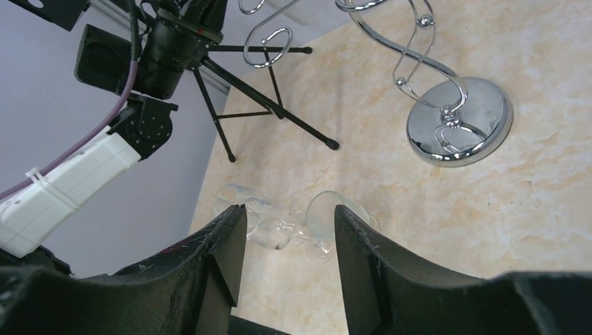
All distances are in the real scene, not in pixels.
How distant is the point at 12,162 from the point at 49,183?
1.429ft

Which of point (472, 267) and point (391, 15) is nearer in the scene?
point (472, 267)

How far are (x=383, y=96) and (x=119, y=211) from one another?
28.03 inches

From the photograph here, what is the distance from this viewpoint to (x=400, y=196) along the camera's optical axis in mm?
482

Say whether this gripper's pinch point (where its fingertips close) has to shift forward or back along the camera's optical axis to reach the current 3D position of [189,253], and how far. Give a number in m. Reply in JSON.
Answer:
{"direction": "back", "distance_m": 0.063}

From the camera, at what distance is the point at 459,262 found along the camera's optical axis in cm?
39.2

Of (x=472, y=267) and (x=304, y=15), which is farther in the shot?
(x=304, y=15)

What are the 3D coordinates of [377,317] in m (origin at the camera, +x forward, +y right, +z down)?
(0.071, 0.019, 0.035)

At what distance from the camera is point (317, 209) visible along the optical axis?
0.440 metres

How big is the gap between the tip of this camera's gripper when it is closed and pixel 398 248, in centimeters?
6.7

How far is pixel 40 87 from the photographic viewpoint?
694 millimetres

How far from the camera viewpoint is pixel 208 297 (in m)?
0.084

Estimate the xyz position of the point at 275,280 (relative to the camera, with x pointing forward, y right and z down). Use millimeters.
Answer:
(586, -40, 215)

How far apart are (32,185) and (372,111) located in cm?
53.2

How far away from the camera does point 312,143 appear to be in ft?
2.173

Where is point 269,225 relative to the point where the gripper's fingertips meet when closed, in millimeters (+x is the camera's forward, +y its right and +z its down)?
(287, -35, 61)

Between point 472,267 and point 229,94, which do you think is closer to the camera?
point 472,267

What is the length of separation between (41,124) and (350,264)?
2.793 feet

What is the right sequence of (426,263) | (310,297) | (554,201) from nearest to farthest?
(426,263) → (554,201) → (310,297)

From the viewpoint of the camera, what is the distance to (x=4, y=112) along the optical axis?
644 mm

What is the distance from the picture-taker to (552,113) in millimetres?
387

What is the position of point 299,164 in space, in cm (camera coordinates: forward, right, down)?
(66.3, 0.8, -1.1)

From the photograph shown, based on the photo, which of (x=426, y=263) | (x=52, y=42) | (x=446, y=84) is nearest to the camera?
(x=426, y=263)

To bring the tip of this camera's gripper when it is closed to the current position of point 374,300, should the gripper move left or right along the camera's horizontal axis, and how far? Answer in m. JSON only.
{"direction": "right", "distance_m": 0.023}

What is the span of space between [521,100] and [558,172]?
11.5 cm

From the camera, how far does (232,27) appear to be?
0.831m

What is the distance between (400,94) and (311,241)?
1.051 ft
